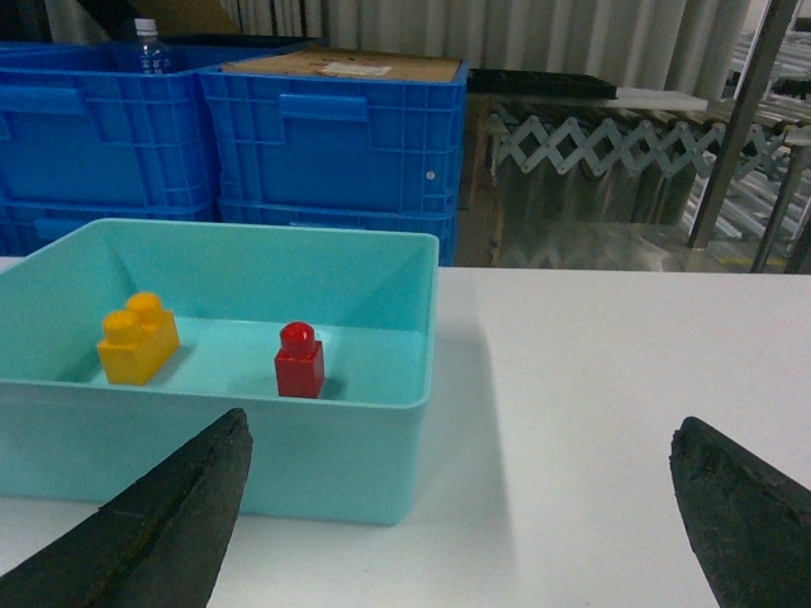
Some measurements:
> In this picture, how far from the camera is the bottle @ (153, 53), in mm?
838 millimeters
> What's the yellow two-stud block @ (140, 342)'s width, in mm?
67 millimeters
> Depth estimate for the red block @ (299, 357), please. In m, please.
0.382 meters
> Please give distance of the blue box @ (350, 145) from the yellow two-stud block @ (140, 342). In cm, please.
34.5 centimeters
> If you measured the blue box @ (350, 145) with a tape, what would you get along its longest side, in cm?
30.6 centimeters
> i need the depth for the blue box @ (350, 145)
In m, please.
0.616 meters
